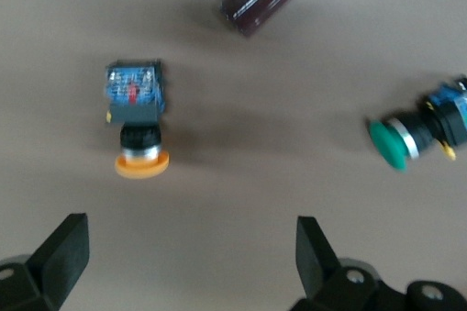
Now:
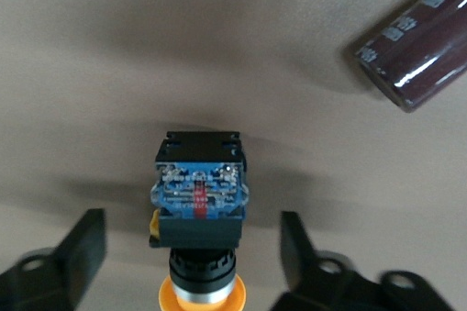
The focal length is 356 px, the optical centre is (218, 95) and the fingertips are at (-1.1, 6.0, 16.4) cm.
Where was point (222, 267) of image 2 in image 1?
[150, 135]
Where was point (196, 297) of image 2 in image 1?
[136, 152]
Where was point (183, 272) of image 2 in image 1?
[126, 138]
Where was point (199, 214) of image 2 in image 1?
[132, 101]
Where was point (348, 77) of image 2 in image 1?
[220, 23]
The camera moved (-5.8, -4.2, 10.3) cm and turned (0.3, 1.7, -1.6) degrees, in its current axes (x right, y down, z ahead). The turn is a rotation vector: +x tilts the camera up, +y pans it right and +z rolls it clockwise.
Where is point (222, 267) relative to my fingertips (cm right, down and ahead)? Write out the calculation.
Match in image 1: (150, 135)
Lens distortion: small
Without the rotation = (150, 135) rotated by (-0.3, -1.7, 1.6) degrees = (138, 135)
Disparity in y = 135 - 267 = -132 px
Pixels from centre = 135 - 95 = 40 px
Depth = (focal length * move down - pixels from centre * move ahead) / disparity = (356 * (-4.2) - 40 * 10.3) / (-132) = (-1495.2 - 412) / (-132) = -1907.2 / (-132) = 14.4 cm
Right of the camera = (x - centre x) * depth / focal length = (222 - 218) * 14.4 / 356 = 0.2 cm
Down from the camera = (y - centre y) * depth / focal length = (267 - 95) * 14.4 / 356 = 7.0 cm
From the fingertips = (right, down, depth) - fingertips = (0.2, 7.0, 14.4) - (-1.1, 6.0, 16.4) = (1.3, 1.0, -2.0) cm
Between the fingers? yes
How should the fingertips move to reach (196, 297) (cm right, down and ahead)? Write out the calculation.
Match in image 1: (136, 152)
Lens distortion: small
Without the rotation = (136, 152) rotated by (-0.3, -1.7, 1.6) degrees = (123, 152)
Disparity in y = 152 - 297 = -145 px
Pixels from centre = 152 - 95 = 57 px
Depth = (focal length * move down - pixels from centre * move ahead) / disparity = (356 * (-4.2) - 57 * 10.3) / (-145) = (-1495.2 - 587.1) / (-145) = -2082.3 / (-145) = 14.4 cm
Right of the camera = (x - centre x) * depth / focal length = (196 - 218) * 14.4 / 356 = -0.9 cm
Down from the camera = (y - centre y) * depth / focal length = (297 - 95) * 14.4 / 356 = 8.2 cm
From the fingertips = (right, down, depth) - fingertips = (-0.9, 8.2, 14.4) - (-1.1, 6.0, 16.4) = (0.2, 2.2, -2.0) cm
Between the fingers? no
